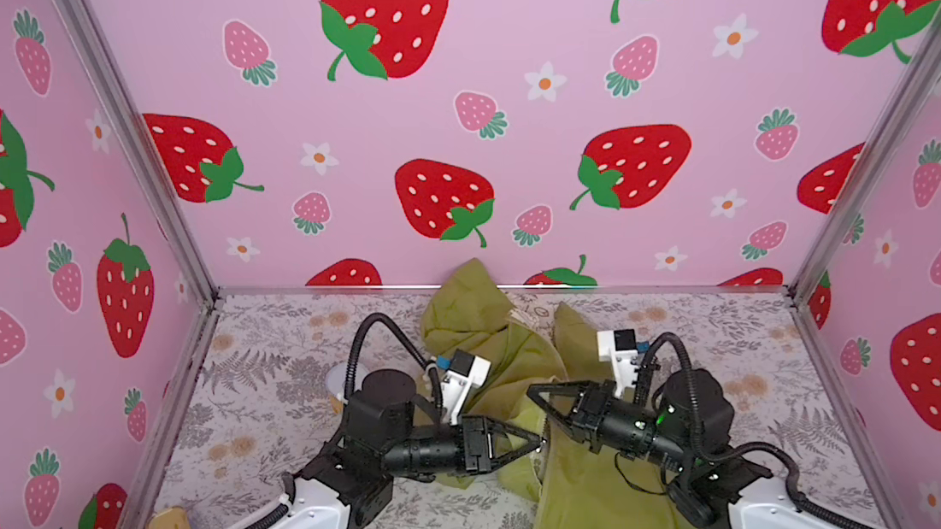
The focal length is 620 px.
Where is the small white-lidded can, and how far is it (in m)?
(336, 384), 1.025 m
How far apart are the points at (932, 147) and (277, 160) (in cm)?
102.4
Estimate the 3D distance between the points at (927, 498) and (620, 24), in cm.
83.6
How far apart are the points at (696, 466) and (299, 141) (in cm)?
79.8
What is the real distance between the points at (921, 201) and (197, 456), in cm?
119.6
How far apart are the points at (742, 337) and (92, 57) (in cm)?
114.8
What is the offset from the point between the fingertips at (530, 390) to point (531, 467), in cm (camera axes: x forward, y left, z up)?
12.9, -1.3, -11.9
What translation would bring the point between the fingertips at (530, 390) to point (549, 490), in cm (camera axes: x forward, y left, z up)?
13.9, -4.2, -15.6
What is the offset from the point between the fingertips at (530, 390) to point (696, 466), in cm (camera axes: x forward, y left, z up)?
-12.3, -16.1, -7.1
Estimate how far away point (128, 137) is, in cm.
97.1
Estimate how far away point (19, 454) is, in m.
0.781
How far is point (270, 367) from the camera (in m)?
1.129
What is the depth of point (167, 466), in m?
1.007
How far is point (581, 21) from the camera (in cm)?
89.1
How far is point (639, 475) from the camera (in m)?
0.711
